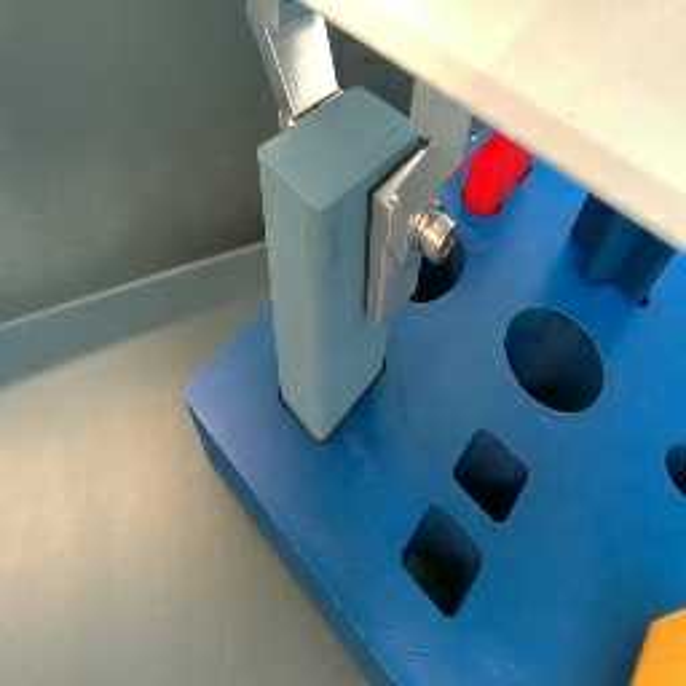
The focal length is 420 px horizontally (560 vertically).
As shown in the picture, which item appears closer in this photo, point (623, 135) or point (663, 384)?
point (623, 135)

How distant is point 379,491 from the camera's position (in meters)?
0.16

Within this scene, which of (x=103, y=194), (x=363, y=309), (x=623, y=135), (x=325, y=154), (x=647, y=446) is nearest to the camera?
(x=623, y=135)

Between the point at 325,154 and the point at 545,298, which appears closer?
the point at 325,154

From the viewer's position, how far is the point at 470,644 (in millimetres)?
134

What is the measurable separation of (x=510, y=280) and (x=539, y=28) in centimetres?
15.1

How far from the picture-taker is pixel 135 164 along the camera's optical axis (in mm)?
239

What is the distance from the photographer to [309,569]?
145 mm

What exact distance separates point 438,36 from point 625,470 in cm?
15.1

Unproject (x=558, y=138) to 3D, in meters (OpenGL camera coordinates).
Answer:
(0.036, 0.025, -0.067)

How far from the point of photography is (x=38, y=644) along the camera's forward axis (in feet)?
0.57

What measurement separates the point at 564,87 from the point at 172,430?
0.684 feet

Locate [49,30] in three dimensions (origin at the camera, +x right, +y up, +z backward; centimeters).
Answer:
(-13.8, 11.4, -20.1)

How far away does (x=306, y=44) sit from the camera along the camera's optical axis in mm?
119

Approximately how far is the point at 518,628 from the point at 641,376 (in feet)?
0.34

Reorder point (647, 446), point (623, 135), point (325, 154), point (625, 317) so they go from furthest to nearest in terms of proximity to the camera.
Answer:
1. point (625, 317)
2. point (647, 446)
3. point (325, 154)
4. point (623, 135)

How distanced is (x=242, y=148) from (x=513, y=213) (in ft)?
0.53

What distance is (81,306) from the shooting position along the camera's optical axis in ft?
0.84

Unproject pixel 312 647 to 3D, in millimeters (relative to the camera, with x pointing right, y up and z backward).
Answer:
(-10, -97, -177)

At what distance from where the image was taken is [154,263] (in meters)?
0.27

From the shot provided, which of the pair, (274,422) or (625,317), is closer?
(274,422)

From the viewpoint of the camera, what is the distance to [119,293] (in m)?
0.26

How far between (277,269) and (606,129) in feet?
0.29
